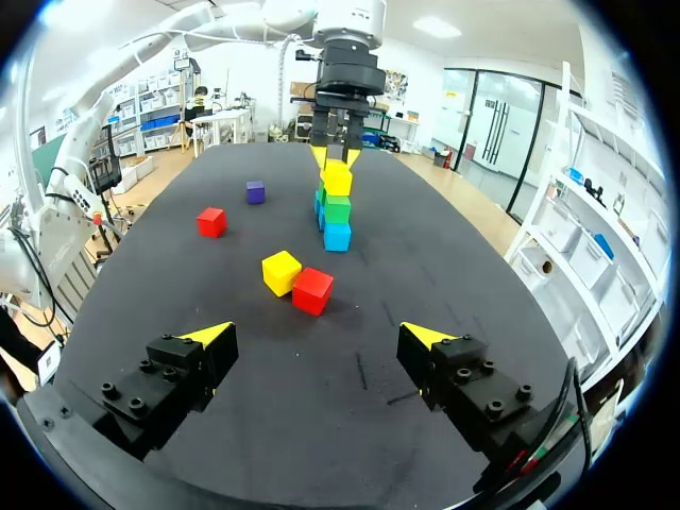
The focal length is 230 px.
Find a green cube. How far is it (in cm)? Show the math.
Location: (338, 206)
Edge pixels: (336, 222), (339, 197)
Apparent span = √((339 - 336)² + (222 - 197)²) = 25 px
True span ≈ 3.3 cm
Depth = focal length × true span / apparent span = 230 × 3.3 / 25 = 30.4 cm
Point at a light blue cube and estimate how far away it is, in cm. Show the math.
Location: (338, 233)
Edge pixels: (337, 223), (337, 251)
Apparent span = 251 - 223 = 28 px
True span ≈ 3.6 cm
Depth = focal length × true span / apparent span = 230 × 3.6 / 28 = 29.6 cm
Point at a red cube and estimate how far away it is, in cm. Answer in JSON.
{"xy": [312, 286], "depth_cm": 20.4}
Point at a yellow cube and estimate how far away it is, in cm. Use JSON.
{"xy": [282, 268], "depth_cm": 21.6}
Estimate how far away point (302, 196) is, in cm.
41.2
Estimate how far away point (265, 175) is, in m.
0.476
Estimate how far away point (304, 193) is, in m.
0.422
